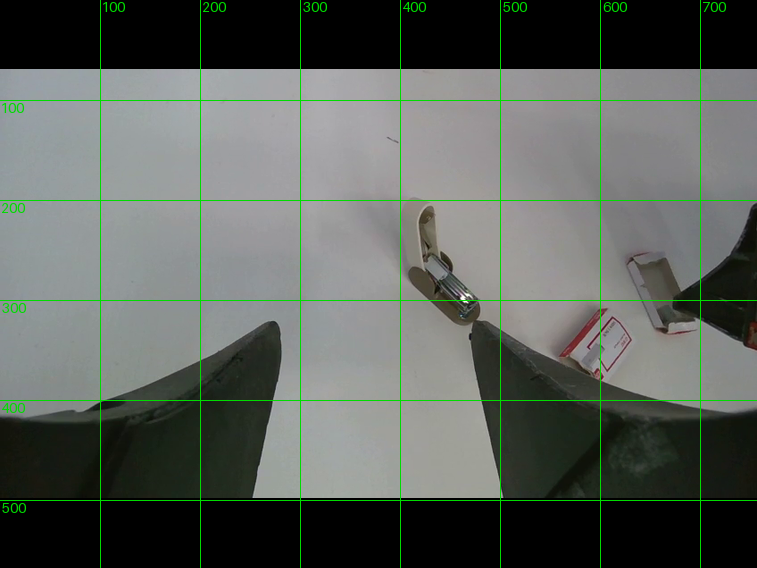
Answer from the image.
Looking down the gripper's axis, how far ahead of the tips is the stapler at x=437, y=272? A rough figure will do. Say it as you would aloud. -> twelve centimetres
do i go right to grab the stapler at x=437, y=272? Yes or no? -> yes
